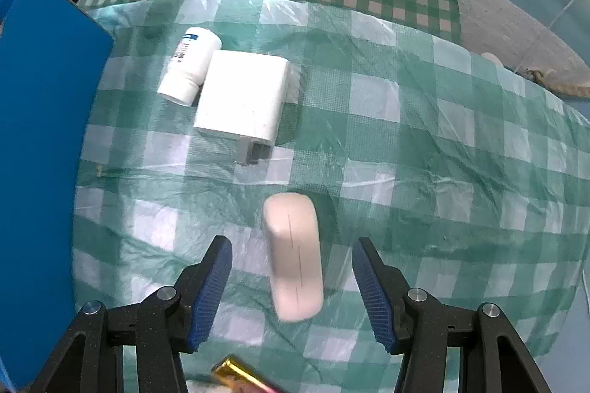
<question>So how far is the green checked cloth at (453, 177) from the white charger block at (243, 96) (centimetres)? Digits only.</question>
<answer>14.8</answer>
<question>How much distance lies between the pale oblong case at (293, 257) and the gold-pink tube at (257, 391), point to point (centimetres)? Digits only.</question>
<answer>12.5</answer>
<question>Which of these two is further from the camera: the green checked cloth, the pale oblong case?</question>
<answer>green checked cloth</answer>
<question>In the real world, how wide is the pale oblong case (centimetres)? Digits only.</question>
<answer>2.5</answer>
